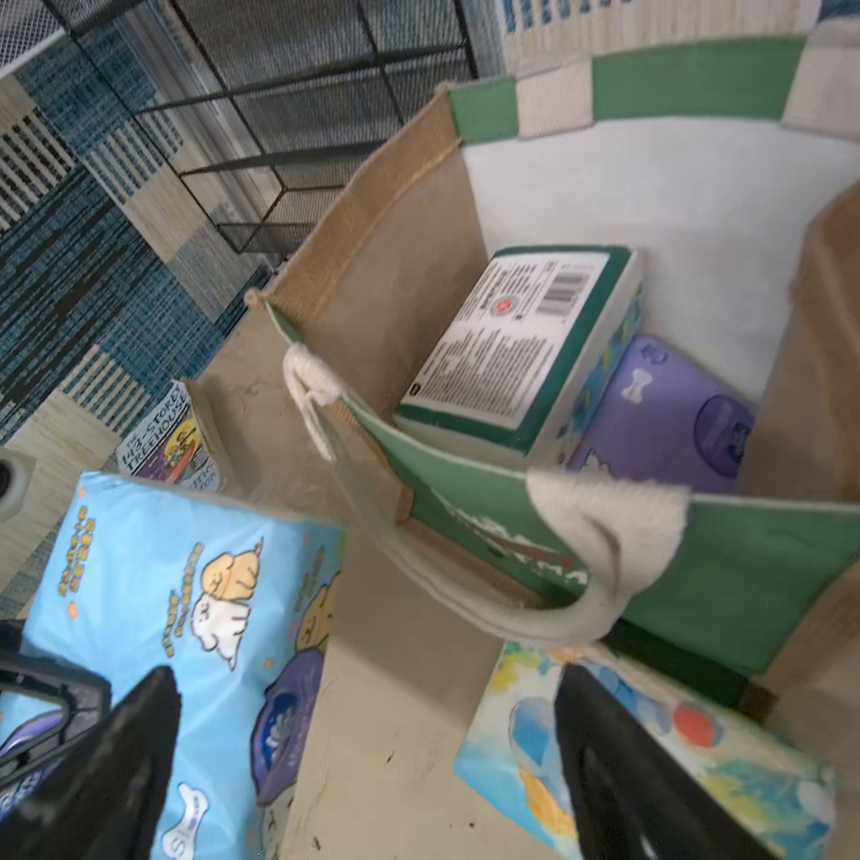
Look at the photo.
**Question:** What distance along the pointing axis separates the jaws from the canvas bag located at x=805, y=565? (Unit: centimeters) Reply in plain English.
**Answer:** The approach depth from the fingertips to the canvas bag located at x=805, y=565 is about 3.3 cm.

**Question:** tool tip to the white elephant pack located at x=731, y=752, distance please
(Unit: centimeters) Reply in plain English.
**Answer:** Measured from the fingertips, the white elephant pack located at x=731, y=752 is 21.4 cm away.

**Question:** How far off are the gripper fingertips from the lilac pack located at x=669, y=418? (Unit: centimeters) Reply in plain English.
**Answer:** The distance separating the lilac pack located at x=669, y=418 from the fingertips is 26.2 cm.

**Question:** How far should the hand move laterally to line up with the green-and-white pack located at x=521, y=350? (Unit: centimeters) Reply in plain English.
**Answer:** The left-right offset of the green-and-white pack located at x=521, y=350 with respect to the end effector is 8.2 cm to the right.

**Question:** How far should you strafe to line up with the canvas bag located at x=805, y=565? (Unit: centimeters) Reply in plain English.
**Answer:** Taken left-right from the claw, the canvas bag located at x=805, y=565 is located 11.0 cm to the right.

**Question:** Find the gripper-frame vertical offset from the pointing axis to the green-and-white pack located at x=521, y=350. (Unit: centimeters) Reply in plain English.
**Answer:** Aligning the fingers with the green-and-white pack located at x=521, y=350, as seen in the wrist camera, takes a vertical move of 0.4 cm up.

**Question:** Find how much the canvas bag located at x=805, y=565 is above or below the end effector axis, per the wrist camera. (Unit: centimeters) Reply in plain English.
**Answer:** On the wrist cam picture, the canvas bag located at x=805, y=565 is away from where the fingers aim, vertically, by 0.4 cm up.

**Question:** How much farther forward along the tool axis is the green-and-white pack located at x=521, y=350 than the fingertips? (Unit: centimeters) Reply in plain English.
**Answer:** The along-axis distance from the fingertips to the green-and-white pack located at x=521, y=350 works out to 19.3 cm.

